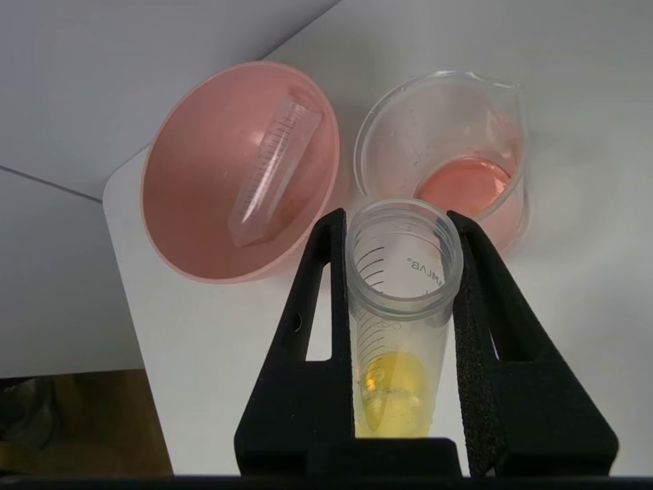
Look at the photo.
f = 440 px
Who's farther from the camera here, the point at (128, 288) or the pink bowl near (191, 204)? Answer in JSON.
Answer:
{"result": "point at (128, 288)"}
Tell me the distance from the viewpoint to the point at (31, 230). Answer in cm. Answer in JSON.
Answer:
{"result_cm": 45.3}
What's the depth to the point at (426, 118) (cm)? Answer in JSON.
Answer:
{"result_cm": 23.5}
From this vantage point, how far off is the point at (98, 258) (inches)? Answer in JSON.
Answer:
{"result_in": 21.6}
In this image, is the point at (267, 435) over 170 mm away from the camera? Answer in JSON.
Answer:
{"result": false}
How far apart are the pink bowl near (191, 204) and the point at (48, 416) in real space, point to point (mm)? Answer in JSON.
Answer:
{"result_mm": 1421}
